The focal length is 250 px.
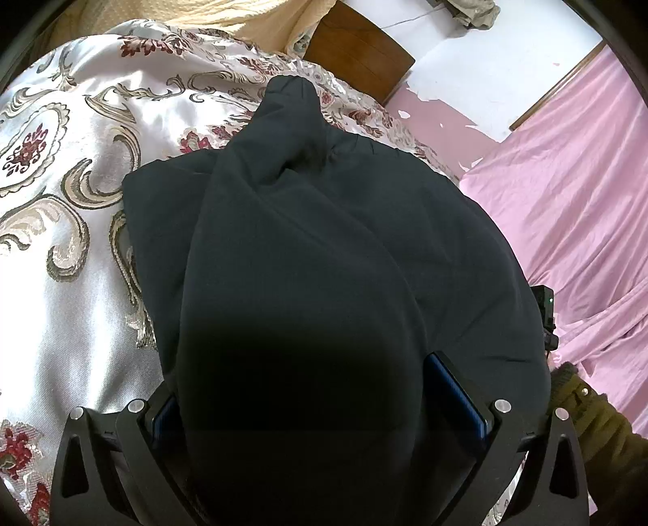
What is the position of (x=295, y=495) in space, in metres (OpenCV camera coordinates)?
(-0.008, 0.065, 0.054)

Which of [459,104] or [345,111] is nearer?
[345,111]

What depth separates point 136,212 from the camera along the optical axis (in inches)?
3.39

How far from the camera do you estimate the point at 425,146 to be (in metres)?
1.066

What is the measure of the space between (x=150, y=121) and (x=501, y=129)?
4.653ft

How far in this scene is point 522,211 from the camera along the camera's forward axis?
0.685m

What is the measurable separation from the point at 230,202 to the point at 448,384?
0.114 metres

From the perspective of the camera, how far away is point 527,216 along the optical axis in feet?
2.209

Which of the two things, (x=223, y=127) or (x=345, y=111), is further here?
(x=345, y=111)

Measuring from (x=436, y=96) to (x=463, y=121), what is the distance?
0.305m

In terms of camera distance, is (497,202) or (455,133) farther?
(455,133)

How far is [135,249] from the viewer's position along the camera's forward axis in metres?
0.083

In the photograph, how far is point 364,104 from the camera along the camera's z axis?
1.005 m

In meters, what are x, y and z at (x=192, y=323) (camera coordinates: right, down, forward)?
(-0.041, 0.013, 0.072)

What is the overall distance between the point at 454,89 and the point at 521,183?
86.3 centimetres

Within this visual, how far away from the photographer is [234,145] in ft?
0.376

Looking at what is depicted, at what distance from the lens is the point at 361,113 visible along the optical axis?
2.064 feet
